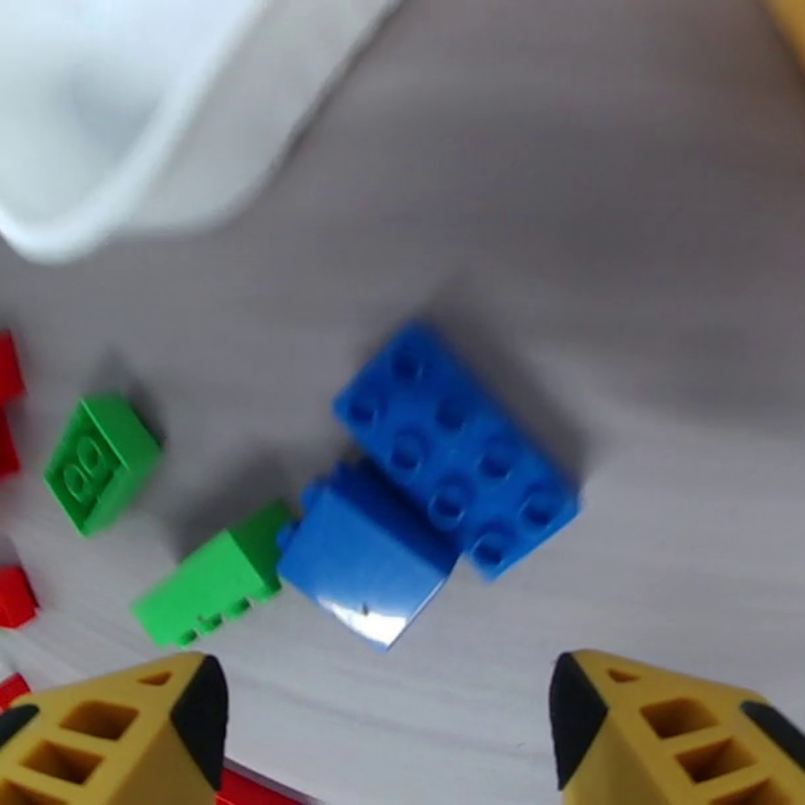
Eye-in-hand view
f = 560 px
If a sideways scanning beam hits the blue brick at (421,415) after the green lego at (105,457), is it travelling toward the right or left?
Right
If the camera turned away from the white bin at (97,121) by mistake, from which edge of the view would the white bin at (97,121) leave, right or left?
Left
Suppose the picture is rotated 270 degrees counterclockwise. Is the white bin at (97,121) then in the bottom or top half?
Top
